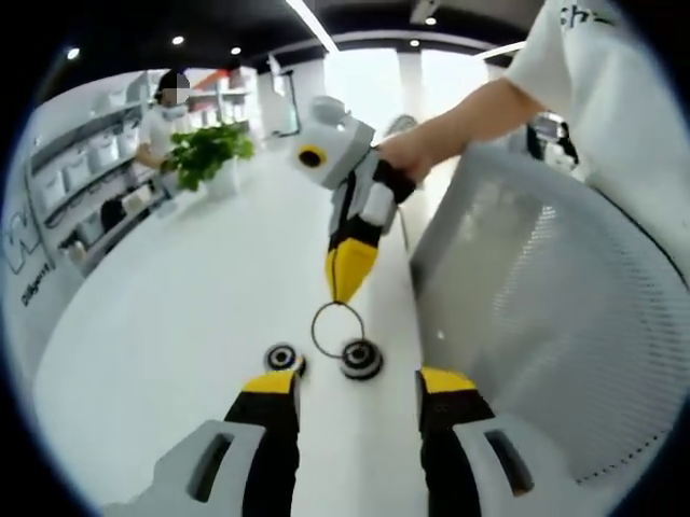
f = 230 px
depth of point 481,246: 22.1 centimetres
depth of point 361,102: 383.7 centimetres
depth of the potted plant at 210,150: 58.6 centimetres
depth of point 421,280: 32.1 centimetres
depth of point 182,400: 17.4 centimetres
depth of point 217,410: 17.1 centimetres
